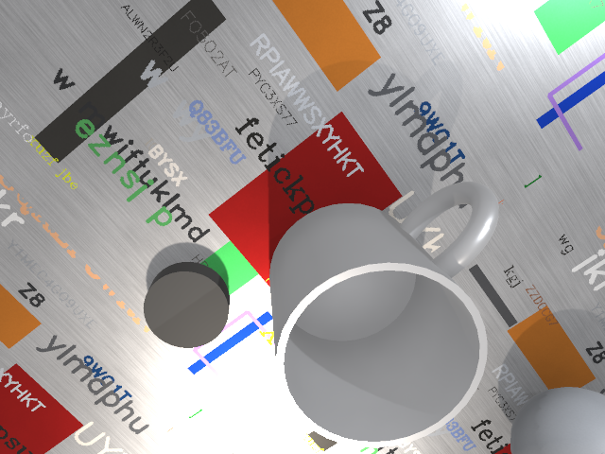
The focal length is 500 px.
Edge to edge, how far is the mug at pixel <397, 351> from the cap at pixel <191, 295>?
about 0.9 inches
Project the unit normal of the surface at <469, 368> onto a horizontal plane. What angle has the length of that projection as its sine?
about 90 degrees
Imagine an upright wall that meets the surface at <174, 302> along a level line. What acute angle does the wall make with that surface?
about 90 degrees
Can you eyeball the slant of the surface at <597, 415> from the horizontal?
about 74 degrees
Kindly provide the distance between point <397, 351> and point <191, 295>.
about 4.3 inches
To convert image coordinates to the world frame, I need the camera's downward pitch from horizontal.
about 72 degrees
